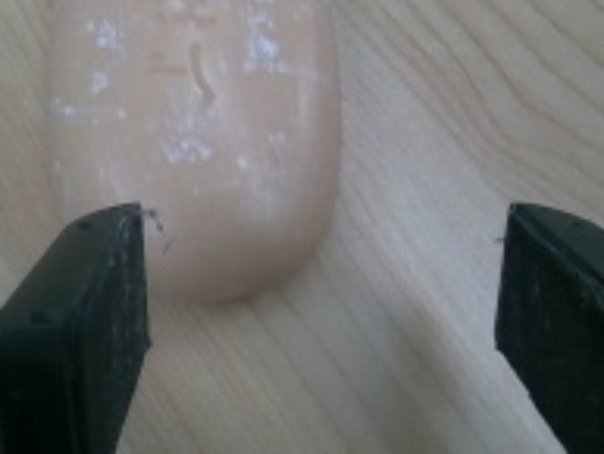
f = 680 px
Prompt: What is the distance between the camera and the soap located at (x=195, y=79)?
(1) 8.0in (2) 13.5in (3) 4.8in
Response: (3)

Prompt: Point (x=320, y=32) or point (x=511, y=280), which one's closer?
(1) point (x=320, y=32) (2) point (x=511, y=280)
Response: (2)

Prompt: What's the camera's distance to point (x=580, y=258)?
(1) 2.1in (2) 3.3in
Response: (2)

